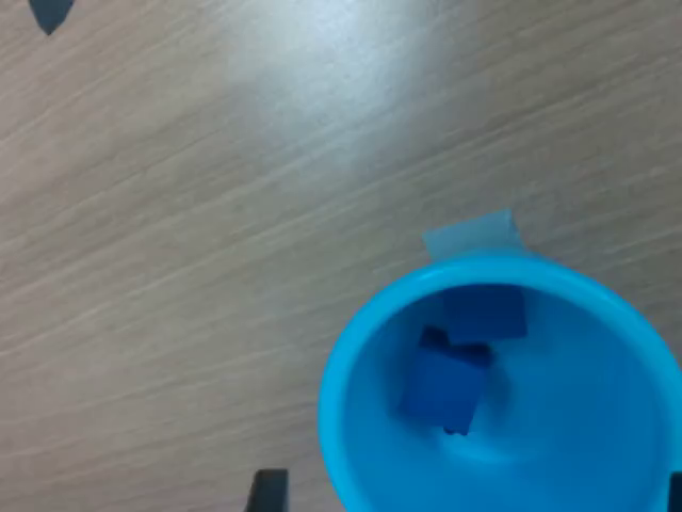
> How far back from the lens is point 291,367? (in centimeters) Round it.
Around 27cm.
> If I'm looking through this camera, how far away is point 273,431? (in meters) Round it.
About 0.28m.
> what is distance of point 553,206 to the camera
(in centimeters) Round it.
24cm from the camera.
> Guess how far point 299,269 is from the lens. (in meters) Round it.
It's 0.26m away.
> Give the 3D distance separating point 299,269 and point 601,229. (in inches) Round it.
About 4in apart.
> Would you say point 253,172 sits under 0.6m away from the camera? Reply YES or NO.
YES
